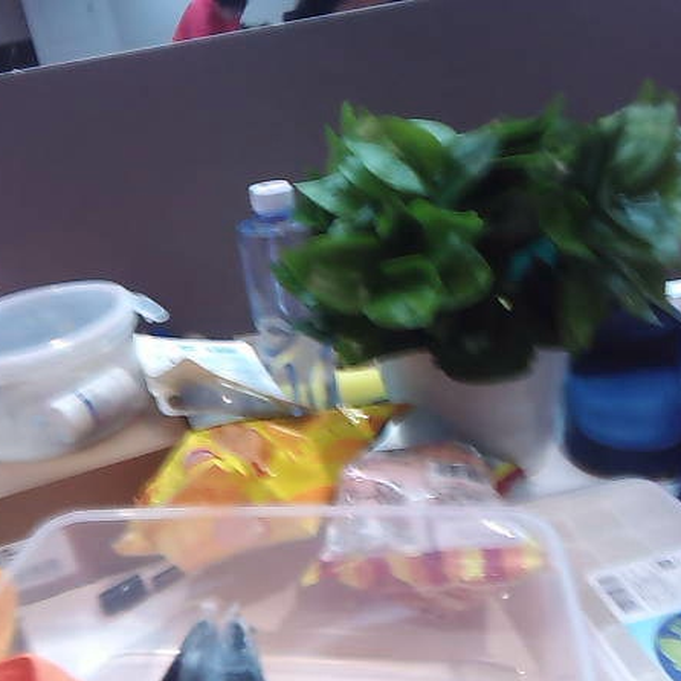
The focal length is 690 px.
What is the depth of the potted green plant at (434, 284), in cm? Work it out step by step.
Real span ≈ 22.4 cm
Endpoints: (293, 293), (671, 270)
Apparent span = √((671 - 293)² + (293 - 270)²) = 379 px
Distance from the camera = focal length · real span / apparent span = 690 · 22.4 / 379 = 40.8 cm
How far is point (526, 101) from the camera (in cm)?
65.1
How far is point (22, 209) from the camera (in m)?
0.665
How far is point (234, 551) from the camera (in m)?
0.406
